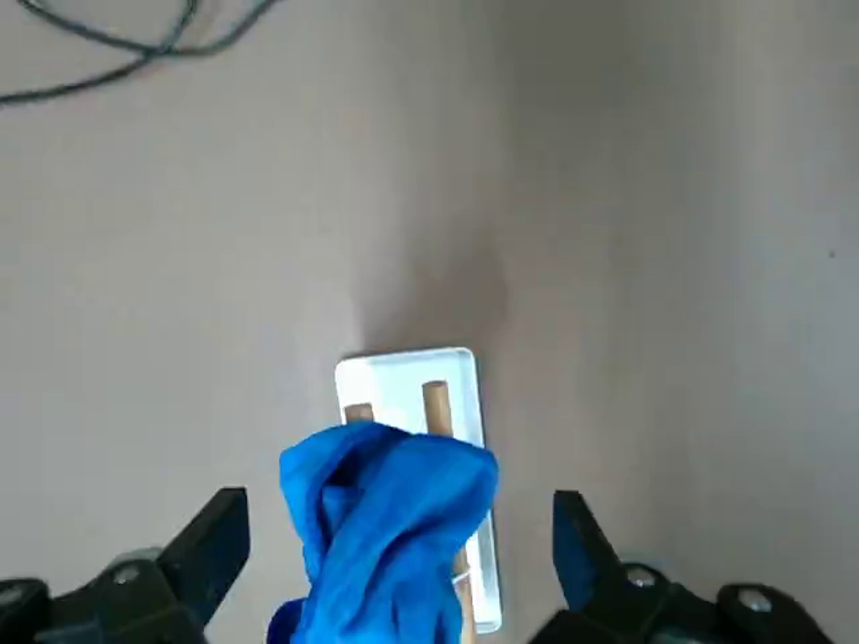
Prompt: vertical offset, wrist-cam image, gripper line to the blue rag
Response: Down: 4.2cm.

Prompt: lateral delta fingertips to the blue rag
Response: Left: 1.5cm.

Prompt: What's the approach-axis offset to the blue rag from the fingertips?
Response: 8.4cm.

